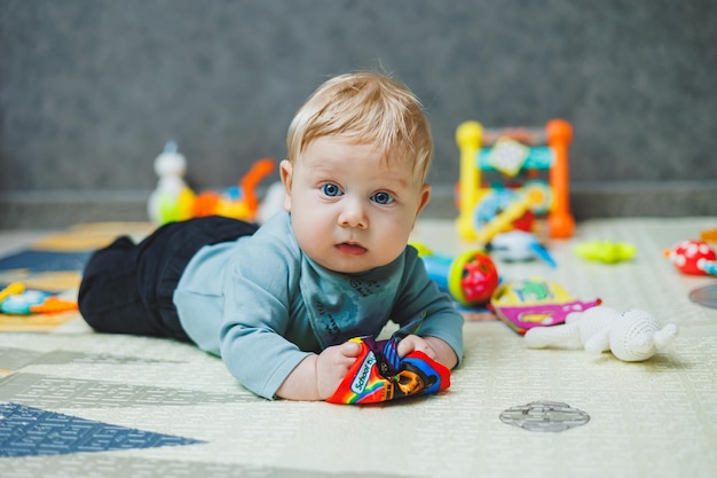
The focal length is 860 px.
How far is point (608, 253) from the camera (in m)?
1.645
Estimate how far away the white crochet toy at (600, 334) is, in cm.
107.4
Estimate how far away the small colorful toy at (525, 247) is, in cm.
167.8
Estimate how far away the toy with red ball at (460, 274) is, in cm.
135.7
